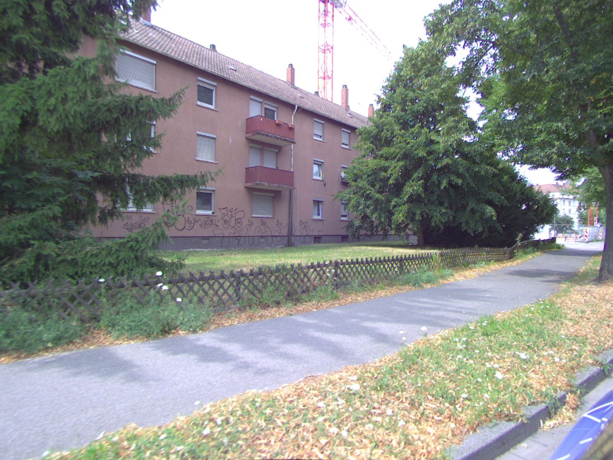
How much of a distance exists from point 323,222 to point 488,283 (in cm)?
1836

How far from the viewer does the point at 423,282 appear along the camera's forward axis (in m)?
9.14

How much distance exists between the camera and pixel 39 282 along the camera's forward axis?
527 centimetres

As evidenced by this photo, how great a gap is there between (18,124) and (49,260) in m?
1.90

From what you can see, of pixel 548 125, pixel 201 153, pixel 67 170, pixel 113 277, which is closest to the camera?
pixel 113 277

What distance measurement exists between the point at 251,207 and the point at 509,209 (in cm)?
1590

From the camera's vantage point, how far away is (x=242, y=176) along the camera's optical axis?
21.8 meters

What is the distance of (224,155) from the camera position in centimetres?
2080

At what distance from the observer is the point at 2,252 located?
18.0 feet

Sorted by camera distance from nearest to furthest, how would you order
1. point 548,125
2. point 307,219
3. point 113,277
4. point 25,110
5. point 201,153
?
point 113,277
point 25,110
point 548,125
point 201,153
point 307,219

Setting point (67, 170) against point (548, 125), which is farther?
point (548, 125)

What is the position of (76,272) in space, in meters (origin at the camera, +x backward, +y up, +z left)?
(-5.66, -0.62, 3.51)

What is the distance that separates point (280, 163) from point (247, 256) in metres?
10.5

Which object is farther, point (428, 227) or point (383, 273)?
point (428, 227)

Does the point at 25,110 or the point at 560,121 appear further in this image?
the point at 560,121

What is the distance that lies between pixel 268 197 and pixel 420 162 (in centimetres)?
981

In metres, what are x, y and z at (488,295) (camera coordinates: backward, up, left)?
(-8.14, -1.32, -3.80)

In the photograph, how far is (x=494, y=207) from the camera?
67.1 feet

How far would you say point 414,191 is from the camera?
2103 cm

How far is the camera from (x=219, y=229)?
20564 mm

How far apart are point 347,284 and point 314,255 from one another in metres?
8.84

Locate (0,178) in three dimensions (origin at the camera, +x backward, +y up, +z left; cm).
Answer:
(-644, 86, 538)

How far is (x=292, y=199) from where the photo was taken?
25.2 m
